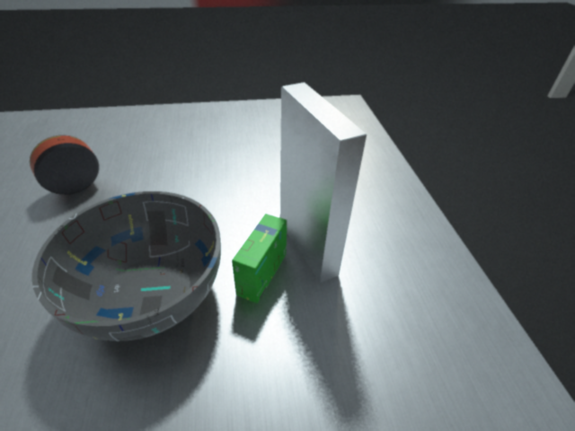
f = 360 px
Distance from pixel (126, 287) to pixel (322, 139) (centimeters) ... 28.7
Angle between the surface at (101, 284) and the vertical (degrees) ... 51
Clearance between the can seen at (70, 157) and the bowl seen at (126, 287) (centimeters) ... 14.7
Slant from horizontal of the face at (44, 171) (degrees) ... 90
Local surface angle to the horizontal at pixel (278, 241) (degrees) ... 89
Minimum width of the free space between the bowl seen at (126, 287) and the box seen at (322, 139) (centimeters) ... 10.0
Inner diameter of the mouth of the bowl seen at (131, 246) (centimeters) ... 17.4
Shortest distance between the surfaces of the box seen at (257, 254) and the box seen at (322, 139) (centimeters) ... 1.8
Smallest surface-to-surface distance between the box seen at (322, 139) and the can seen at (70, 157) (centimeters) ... 29.1
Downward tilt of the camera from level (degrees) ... 43
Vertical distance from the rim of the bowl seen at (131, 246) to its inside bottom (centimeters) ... 7.5
